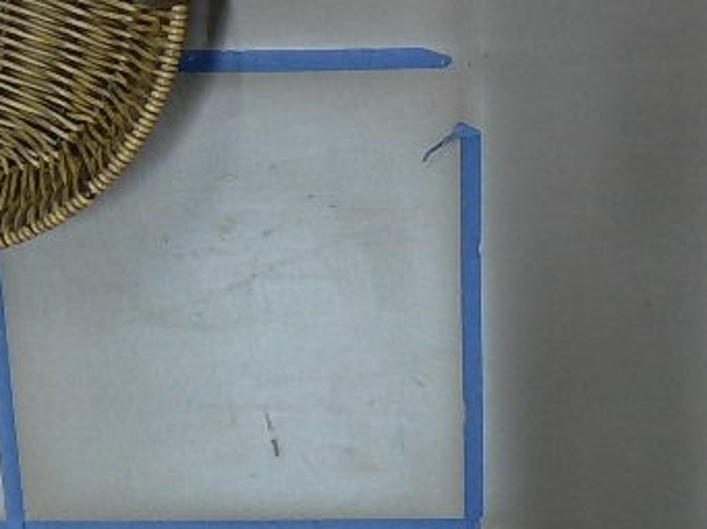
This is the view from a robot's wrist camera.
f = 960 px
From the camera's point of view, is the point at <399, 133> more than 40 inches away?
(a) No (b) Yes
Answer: (a) No
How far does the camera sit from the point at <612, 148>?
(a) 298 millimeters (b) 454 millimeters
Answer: (b) 454 millimeters
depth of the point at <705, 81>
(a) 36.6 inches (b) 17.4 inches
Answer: (b) 17.4 inches
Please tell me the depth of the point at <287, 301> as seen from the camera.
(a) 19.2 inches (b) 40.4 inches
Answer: (a) 19.2 inches
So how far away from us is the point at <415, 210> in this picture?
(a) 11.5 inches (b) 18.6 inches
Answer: (b) 18.6 inches
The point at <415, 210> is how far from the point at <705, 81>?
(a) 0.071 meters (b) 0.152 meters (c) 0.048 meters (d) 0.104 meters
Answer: (b) 0.152 meters
